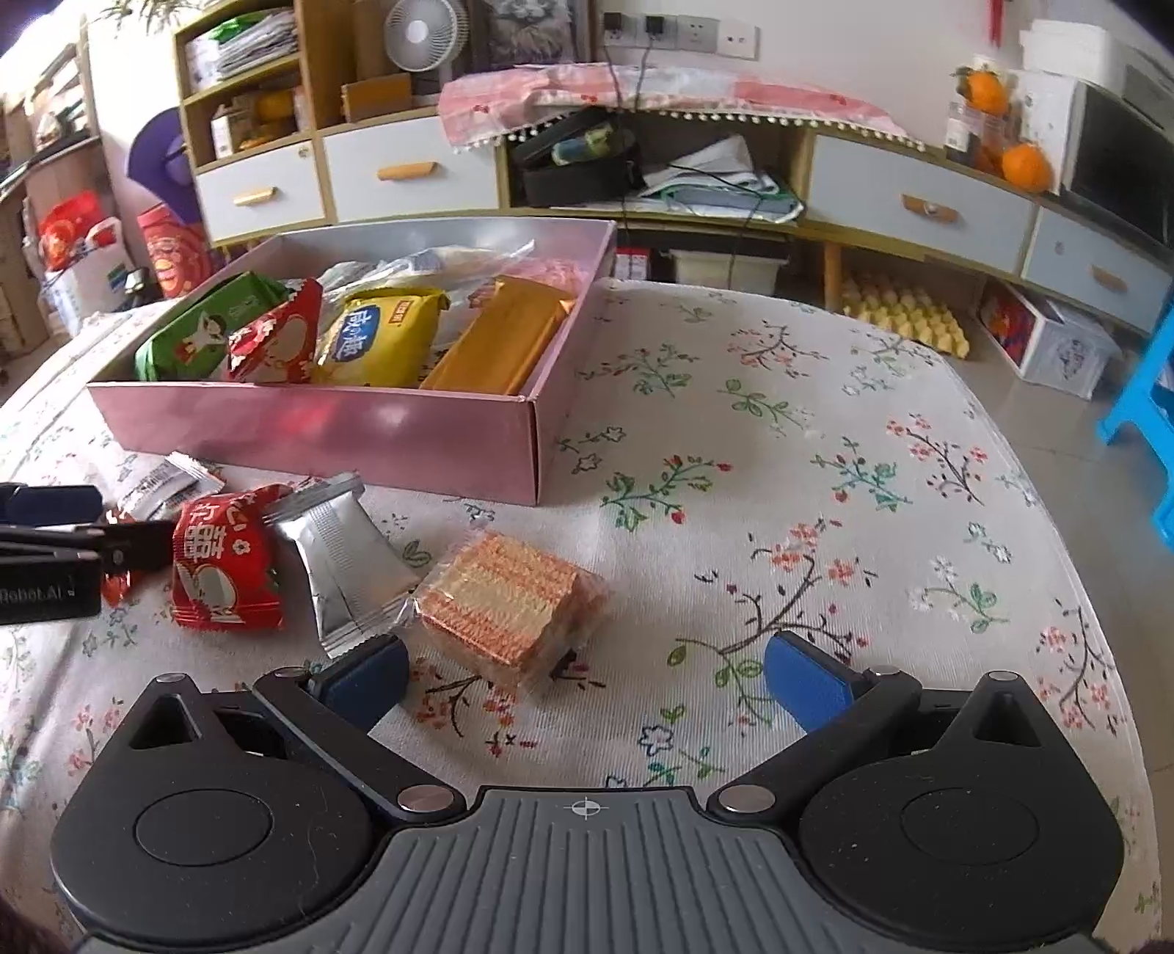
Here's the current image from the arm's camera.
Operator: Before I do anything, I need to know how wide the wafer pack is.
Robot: ~4.3 cm
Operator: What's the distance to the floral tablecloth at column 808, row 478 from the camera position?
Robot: ~20.3 cm
